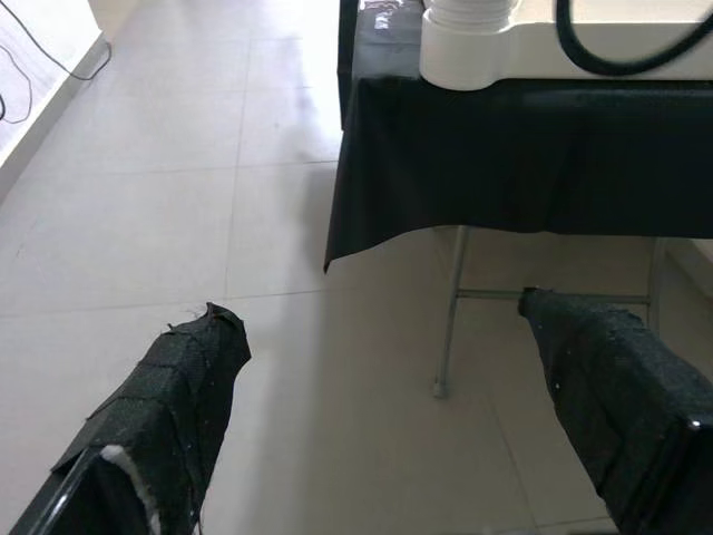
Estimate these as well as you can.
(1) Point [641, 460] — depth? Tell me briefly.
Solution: Around 6.6 centimetres.
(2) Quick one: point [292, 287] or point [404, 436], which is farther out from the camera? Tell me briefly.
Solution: Point [292, 287] sits farther back.
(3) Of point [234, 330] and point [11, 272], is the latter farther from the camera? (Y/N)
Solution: Y
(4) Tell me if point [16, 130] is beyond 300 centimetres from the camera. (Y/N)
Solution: N
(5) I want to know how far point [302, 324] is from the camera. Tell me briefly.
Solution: It's about 102.0 centimetres away.
